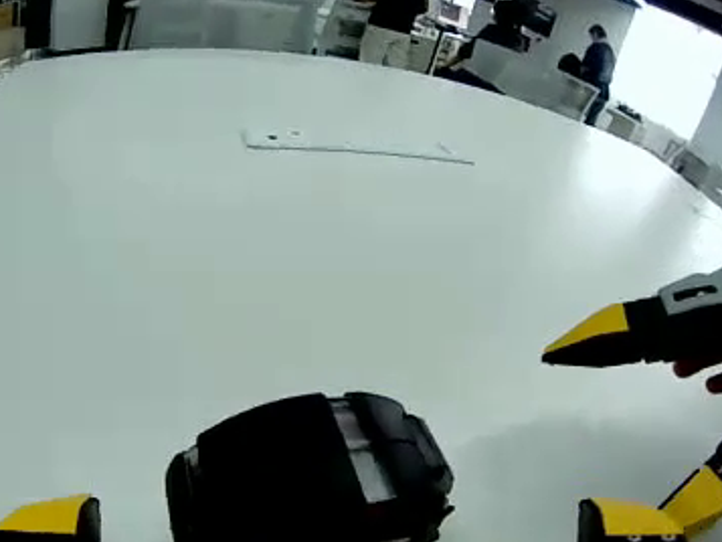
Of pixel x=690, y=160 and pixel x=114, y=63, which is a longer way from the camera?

Pixel x=690, y=160

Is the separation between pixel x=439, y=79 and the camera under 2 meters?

Yes

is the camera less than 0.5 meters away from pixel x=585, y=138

No

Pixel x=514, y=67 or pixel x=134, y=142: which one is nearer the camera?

Pixel x=134, y=142

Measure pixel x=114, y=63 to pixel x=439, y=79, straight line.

0.805 meters

